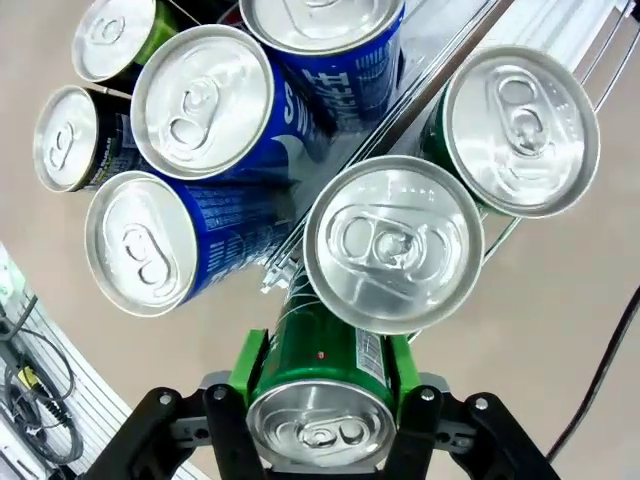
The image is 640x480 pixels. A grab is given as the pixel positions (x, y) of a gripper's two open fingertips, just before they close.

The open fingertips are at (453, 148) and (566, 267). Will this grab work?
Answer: No

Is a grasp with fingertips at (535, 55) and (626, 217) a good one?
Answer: No

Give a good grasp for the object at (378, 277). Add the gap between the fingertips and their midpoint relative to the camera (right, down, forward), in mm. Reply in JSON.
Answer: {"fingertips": [[381, 120], [499, 258]], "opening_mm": 67, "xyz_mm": [45, -21, 123]}

